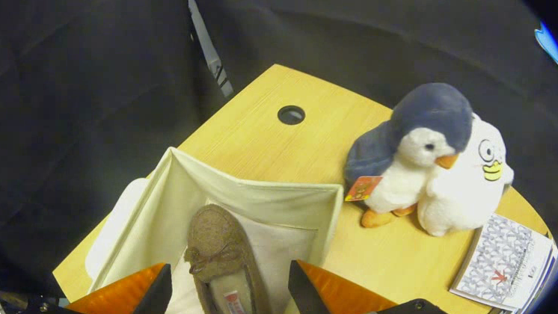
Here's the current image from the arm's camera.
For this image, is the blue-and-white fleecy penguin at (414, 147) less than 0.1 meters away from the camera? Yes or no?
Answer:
No
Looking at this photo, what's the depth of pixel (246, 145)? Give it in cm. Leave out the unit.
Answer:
46.0
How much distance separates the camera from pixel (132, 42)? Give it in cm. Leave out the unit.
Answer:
50.4
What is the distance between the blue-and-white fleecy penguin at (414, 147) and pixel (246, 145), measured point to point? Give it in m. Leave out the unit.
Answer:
0.306
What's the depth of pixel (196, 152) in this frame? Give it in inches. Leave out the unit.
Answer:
17.6
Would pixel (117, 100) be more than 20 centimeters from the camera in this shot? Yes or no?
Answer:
Yes
